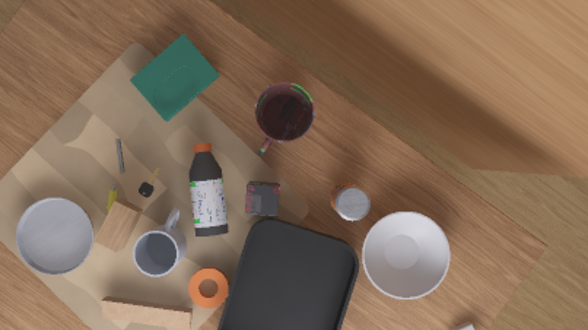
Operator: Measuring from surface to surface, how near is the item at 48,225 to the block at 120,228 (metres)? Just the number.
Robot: 0.010
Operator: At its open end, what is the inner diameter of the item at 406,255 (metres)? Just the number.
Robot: 0.135
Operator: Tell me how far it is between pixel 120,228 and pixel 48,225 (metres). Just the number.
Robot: 0.140
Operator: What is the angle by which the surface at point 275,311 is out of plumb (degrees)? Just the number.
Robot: 90
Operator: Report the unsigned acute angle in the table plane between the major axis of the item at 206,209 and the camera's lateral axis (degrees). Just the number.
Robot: 83
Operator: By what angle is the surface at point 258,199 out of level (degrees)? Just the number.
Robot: 0
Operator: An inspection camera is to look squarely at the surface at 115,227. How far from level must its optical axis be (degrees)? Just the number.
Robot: 90
